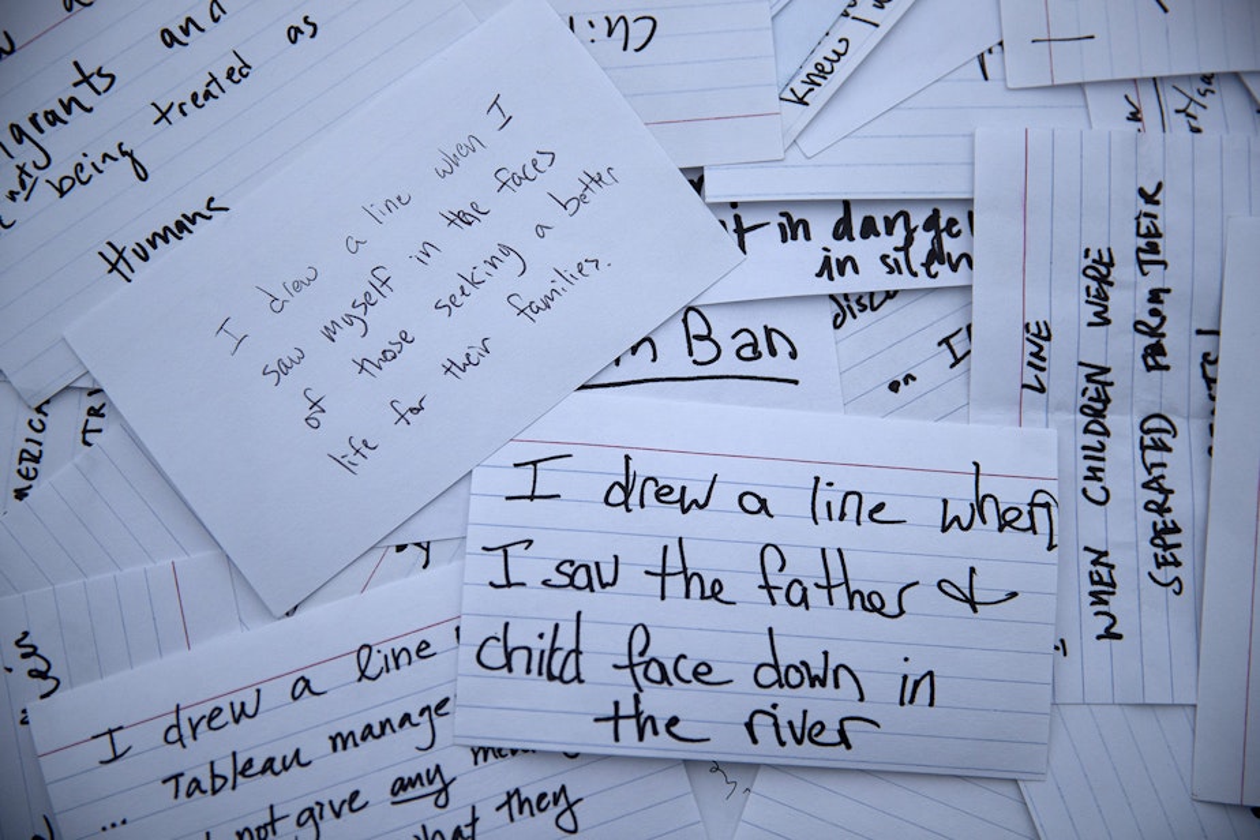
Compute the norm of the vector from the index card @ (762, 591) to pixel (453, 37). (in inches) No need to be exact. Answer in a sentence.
My estimate is 5 inches.
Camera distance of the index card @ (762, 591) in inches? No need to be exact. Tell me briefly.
9 inches from the camera.
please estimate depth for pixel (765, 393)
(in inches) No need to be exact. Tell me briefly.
9 inches or so.
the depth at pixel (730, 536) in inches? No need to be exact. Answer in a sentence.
Pixel (730, 536) sits about 9 inches away.
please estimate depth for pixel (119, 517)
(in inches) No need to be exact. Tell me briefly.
9 inches, roughly.
